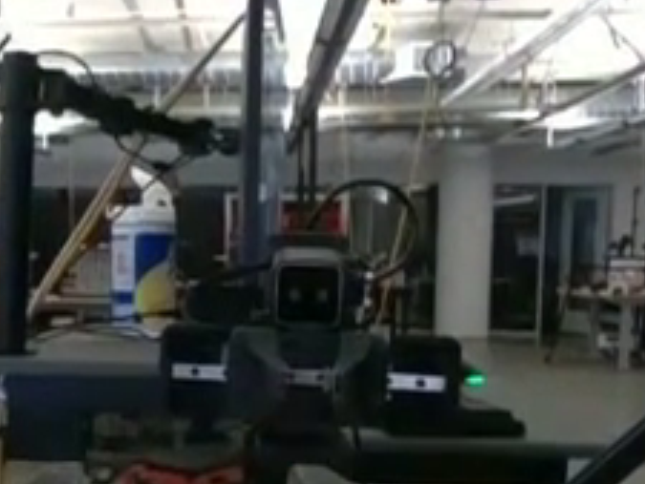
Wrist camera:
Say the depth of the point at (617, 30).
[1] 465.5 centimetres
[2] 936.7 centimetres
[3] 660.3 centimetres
1
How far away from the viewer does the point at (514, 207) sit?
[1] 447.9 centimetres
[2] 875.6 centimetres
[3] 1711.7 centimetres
1
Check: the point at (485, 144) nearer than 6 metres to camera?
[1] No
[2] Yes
2
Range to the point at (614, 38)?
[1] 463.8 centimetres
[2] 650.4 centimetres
1
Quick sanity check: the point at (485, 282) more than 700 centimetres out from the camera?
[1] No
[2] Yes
1
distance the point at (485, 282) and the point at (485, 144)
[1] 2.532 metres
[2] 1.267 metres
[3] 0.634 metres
3
